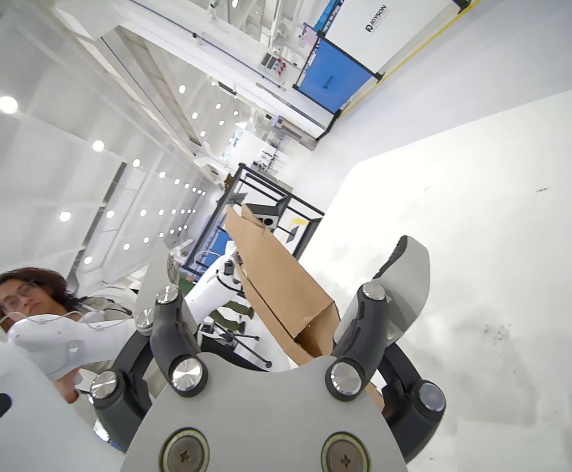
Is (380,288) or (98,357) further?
(98,357)

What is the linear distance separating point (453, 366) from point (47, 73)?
4113 mm

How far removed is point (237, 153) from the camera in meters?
5.280

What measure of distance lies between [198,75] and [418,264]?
5.535 meters

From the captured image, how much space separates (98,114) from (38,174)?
1.235m

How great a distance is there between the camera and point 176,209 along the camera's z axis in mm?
5663

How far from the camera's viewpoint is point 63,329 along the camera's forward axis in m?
0.432

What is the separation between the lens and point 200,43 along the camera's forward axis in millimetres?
2970

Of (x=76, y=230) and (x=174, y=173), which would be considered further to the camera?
(x=174, y=173)

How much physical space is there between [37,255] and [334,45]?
5342mm

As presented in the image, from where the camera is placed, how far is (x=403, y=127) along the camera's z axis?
1888 mm

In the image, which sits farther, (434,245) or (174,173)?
(174,173)

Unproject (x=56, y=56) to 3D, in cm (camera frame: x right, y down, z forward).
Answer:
(-261.3, -217.3, 227.5)

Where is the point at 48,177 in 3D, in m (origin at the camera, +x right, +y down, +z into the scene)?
(-3.119, -0.822, 2.823)

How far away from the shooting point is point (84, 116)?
2959 millimetres

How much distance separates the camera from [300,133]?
167.76 inches

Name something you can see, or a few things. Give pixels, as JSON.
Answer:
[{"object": "carton", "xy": [278, 277]}]

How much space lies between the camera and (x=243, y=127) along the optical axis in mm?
5177
